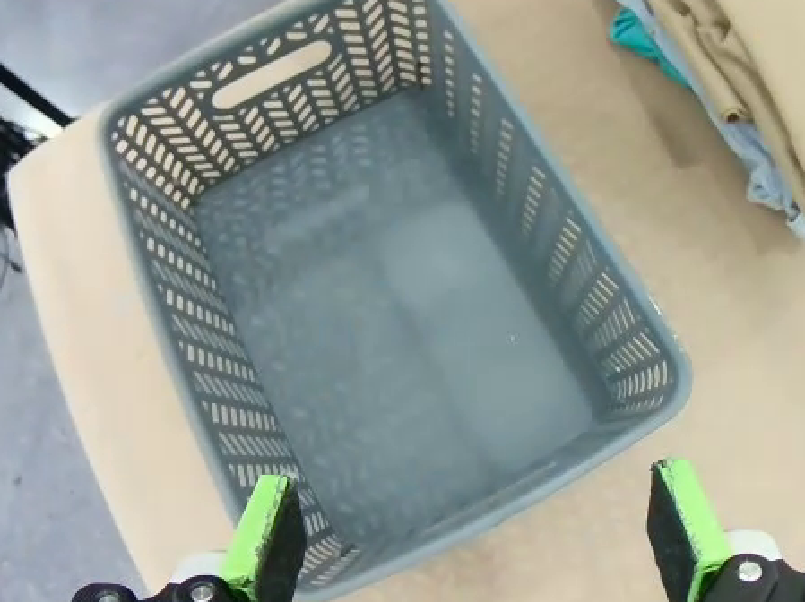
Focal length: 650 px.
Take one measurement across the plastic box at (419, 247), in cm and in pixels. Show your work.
Physical size ~ 22.1 cm
Opposite edges: (176, 383), (559, 169)
Size in pixels = sqrt((559 - 176)**2 + (383 - 169)**2) = 439 px
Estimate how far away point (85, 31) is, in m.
1.63
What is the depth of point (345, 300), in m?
0.43
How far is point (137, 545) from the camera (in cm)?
38.3
